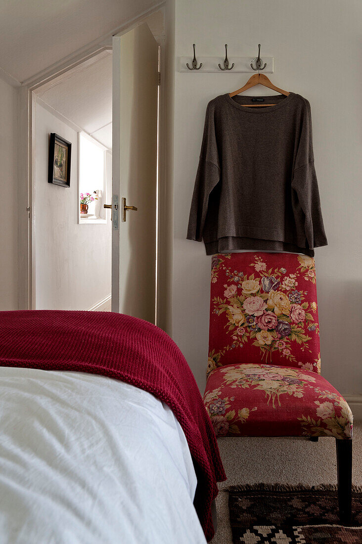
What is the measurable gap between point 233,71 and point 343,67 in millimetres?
540

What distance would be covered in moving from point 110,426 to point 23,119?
9.23 feet

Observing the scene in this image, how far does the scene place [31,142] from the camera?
2.92m

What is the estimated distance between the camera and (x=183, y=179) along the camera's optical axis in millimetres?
2139

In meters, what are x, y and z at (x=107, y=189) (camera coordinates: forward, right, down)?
(5.72, -1.02, -1.14)

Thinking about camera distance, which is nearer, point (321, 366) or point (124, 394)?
point (124, 394)

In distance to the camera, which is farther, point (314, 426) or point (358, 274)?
point (358, 274)

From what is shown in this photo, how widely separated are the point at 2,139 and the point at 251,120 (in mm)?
1653

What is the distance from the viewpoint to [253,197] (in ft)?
6.63

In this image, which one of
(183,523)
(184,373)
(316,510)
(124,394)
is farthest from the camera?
(316,510)

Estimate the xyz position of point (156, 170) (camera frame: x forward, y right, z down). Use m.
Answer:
(2.74, -0.16, -0.67)

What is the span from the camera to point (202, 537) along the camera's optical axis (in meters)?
0.61

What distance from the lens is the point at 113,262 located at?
2.09m

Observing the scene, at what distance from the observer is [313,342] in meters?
1.77

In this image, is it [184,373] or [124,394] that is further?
[184,373]

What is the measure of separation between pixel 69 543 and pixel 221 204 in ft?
5.72

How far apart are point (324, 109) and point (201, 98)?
2.02ft

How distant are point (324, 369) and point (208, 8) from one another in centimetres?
192

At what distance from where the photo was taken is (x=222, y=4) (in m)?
2.05

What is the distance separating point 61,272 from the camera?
365 centimetres

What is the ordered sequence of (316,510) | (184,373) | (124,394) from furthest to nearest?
(316,510), (184,373), (124,394)

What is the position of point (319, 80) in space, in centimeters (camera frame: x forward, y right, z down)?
(204, 69, -95)

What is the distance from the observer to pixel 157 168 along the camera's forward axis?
274 centimetres
